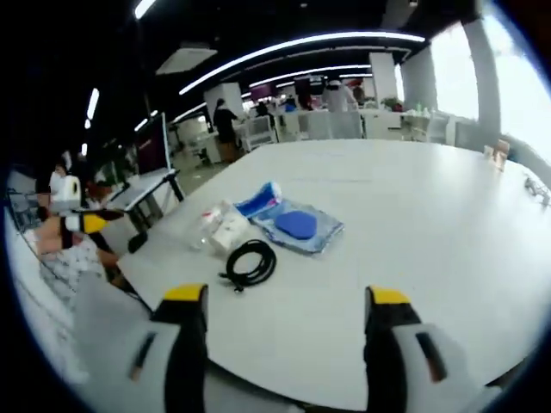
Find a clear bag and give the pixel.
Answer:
(322, 237)

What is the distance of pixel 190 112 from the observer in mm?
4861

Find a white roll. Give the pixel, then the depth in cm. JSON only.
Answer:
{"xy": [229, 230], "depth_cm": 36.9}

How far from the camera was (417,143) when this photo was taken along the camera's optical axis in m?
0.804

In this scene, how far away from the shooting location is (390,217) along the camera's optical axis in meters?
0.367

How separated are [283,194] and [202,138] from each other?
14.597ft

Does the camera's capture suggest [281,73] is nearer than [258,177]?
No

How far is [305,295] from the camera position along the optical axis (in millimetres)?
262

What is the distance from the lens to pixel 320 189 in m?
0.539

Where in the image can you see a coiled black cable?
[252,262]

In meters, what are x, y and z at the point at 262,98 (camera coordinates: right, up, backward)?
(-0.438, 2.248, -3.145)

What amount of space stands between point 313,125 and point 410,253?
135.5cm

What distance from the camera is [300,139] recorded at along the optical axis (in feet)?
7.093

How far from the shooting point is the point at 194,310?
7.1 cm

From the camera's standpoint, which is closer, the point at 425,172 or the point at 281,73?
the point at 425,172

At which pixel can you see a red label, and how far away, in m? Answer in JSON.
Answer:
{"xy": [206, 214], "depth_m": 0.440}

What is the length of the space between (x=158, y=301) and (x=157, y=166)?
0.567 metres

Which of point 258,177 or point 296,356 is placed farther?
point 258,177

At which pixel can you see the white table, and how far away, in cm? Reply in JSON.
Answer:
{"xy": [413, 215], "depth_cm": 34.9}

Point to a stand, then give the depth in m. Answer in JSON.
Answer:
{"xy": [151, 151], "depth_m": 0.605}

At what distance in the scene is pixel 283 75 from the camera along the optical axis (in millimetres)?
4588

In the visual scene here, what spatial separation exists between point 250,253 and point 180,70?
4.119 meters

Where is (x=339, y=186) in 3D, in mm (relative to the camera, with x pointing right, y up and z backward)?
(172, 70, -534)
